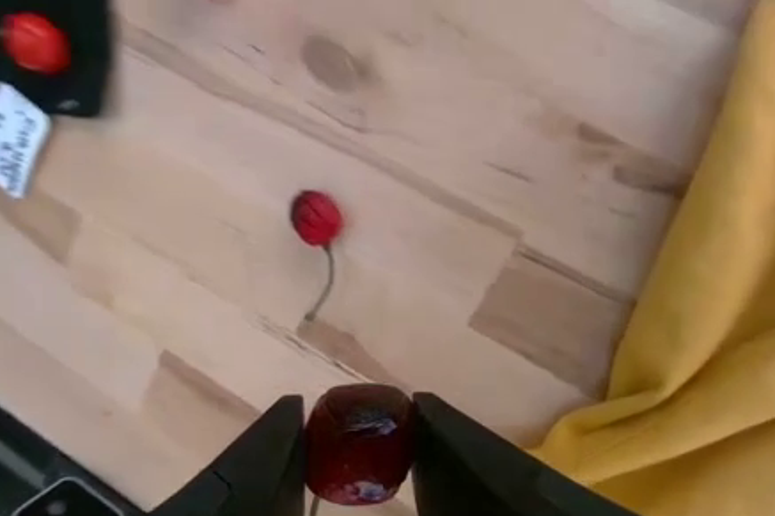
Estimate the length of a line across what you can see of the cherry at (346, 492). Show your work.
True span ~ 1.5 cm
Endpoints: (311, 492), (398, 492)
Span in pixels = 398 - 311 = 87 px
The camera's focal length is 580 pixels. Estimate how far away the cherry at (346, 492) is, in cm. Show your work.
Distance = focal length * true span / span in pixels = 580 * 1.5 / 87 = 10.0 cm
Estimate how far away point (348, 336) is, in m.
0.26
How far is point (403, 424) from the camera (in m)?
0.10
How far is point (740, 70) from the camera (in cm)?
17.8
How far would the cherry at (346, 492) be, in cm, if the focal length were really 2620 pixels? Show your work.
Distance = focal length * true span / span in pixels = 2620 * 1.5 / 87 = 45.2 cm
